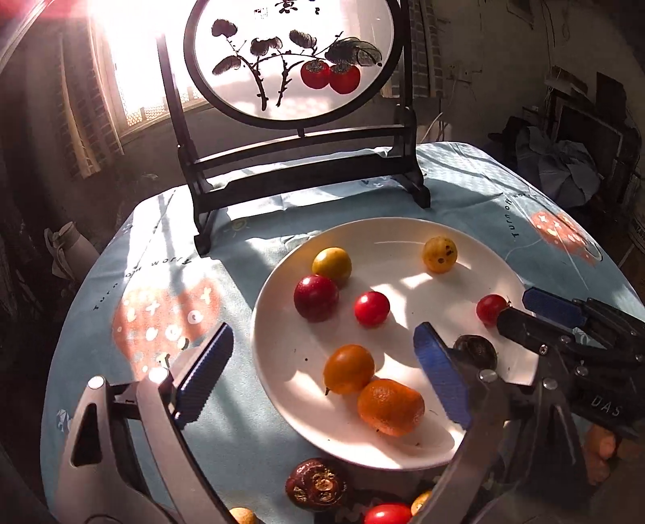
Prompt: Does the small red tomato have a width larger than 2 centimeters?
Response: Yes.

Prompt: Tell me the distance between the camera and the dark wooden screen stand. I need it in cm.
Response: Somewhere near 36.7 centimeters.

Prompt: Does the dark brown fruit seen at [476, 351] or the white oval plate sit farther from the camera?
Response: The farther one is the white oval plate.

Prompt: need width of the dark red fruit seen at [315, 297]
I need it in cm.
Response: Close to 4.0 centimeters.

